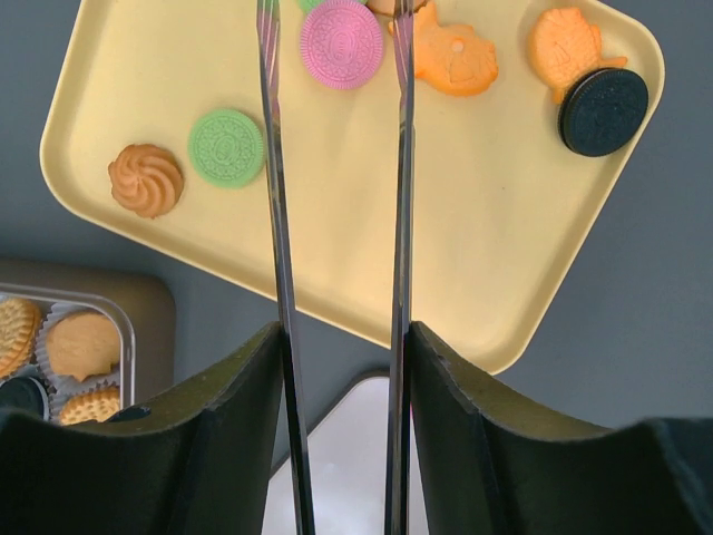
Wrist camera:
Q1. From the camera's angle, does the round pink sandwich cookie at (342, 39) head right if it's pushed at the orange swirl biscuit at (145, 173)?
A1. no

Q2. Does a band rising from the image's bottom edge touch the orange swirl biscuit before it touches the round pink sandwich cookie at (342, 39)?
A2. yes

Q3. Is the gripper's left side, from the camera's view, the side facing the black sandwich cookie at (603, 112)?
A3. no

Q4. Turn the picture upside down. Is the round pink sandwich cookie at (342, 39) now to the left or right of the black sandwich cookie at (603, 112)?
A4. right

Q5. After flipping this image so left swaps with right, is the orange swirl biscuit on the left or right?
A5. right

